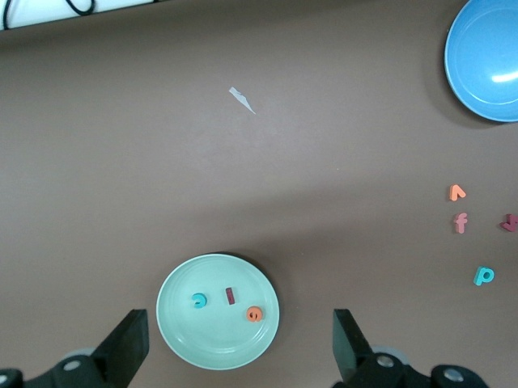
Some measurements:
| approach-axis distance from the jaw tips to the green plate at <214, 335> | 34.2 cm |
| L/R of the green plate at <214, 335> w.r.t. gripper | left |
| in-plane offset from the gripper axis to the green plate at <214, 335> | left: 6.8 cm, then down: 20.0 cm |
